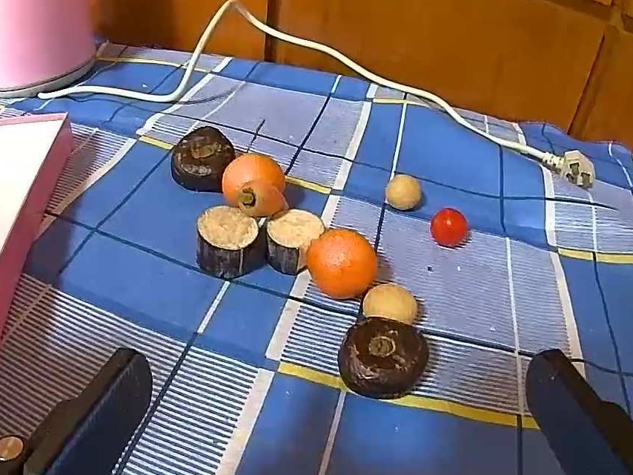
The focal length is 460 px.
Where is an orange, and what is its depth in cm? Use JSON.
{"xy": [341, 259], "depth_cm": 23.5}
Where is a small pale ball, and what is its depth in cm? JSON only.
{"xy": [390, 302], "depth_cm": 23.0}
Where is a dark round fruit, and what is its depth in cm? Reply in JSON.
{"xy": [382, 355], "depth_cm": 19.9}
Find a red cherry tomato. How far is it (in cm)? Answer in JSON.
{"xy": [448, 225], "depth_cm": 29.3}
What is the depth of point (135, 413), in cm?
9.4
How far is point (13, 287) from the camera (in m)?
0.199
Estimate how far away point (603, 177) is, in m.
0.417
